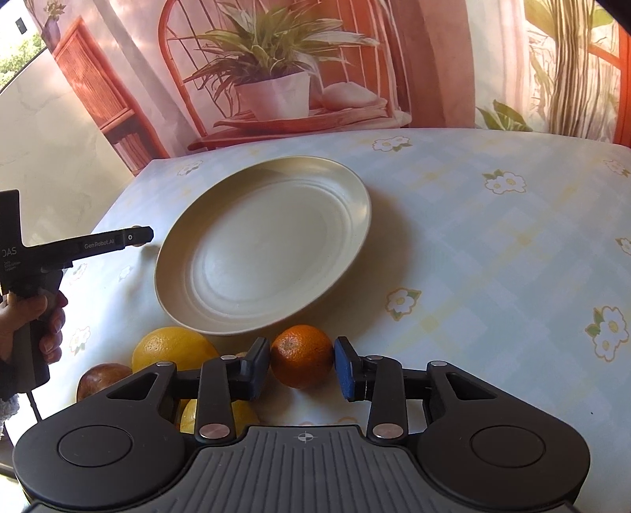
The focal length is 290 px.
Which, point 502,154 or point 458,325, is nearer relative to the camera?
point 458,325

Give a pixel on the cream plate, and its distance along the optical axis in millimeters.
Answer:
(267, 252), 252 millimeters

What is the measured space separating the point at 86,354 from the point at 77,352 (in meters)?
0.03

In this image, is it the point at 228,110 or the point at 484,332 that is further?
the point at 228,110

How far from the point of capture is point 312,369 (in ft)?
0.43

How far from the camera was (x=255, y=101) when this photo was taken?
1.498 feet

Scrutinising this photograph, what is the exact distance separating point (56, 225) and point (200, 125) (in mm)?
713

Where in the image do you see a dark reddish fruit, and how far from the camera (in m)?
[100,376], 0.158 m

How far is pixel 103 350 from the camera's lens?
0.847 ft

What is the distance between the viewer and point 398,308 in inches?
7.49

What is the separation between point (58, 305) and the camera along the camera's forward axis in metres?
0.21

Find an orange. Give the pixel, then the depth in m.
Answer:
(301, 355), 0.131 m

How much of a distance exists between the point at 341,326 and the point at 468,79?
0.42 m

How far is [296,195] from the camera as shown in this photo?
279 millimetres

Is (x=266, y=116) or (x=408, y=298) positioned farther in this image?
(x=266, y=116)

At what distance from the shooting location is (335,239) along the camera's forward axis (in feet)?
0.77

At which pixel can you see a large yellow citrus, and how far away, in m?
(169, 349), 0.163 m

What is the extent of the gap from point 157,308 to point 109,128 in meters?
0.62

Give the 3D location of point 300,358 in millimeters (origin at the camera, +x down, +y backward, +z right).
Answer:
(37, -131, 0)

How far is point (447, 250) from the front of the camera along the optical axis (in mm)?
203

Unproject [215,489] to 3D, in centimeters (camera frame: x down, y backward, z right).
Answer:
(3.8, -4.1, -1.5)
